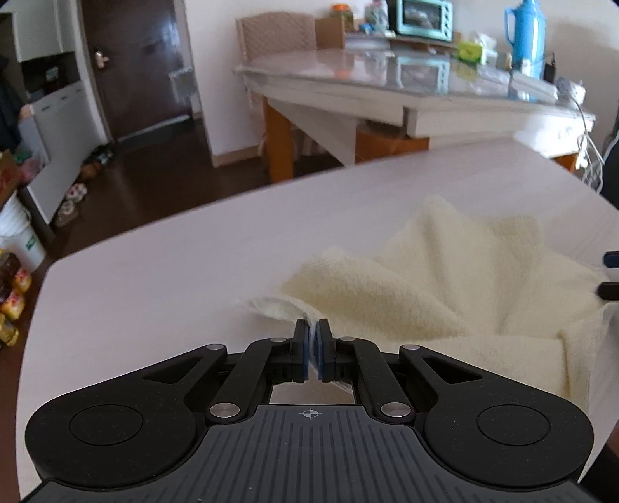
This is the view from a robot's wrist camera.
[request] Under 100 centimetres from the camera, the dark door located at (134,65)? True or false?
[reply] false
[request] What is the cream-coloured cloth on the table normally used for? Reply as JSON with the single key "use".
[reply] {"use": "drying or wiping things"}
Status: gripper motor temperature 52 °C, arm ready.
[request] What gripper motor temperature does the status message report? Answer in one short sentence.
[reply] The gripper motor temperature is 52 °C.
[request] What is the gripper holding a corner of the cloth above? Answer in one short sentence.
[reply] It is above the pale table in the foreground.
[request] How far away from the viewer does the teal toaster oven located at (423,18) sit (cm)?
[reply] 127.8 centimetres from the camera.
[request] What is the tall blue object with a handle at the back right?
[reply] A jug or thermos flask
